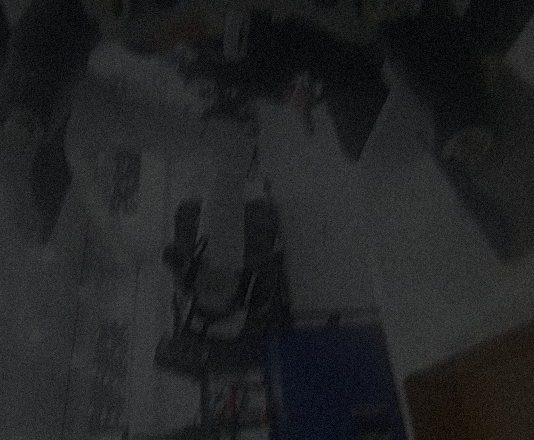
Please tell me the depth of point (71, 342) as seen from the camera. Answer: 22.9 feet, roughly.
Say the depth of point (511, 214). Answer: I'd estimate 0.3 feet.
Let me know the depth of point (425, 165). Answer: That's 1.8 feet.
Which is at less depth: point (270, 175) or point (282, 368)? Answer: Point (282, 368) is closer.
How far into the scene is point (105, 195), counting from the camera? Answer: Approximately 23.4 feet.
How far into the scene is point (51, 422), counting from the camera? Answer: Looks like 20.9 feet.
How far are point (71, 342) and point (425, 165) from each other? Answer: Straight line: 26.0 feet.
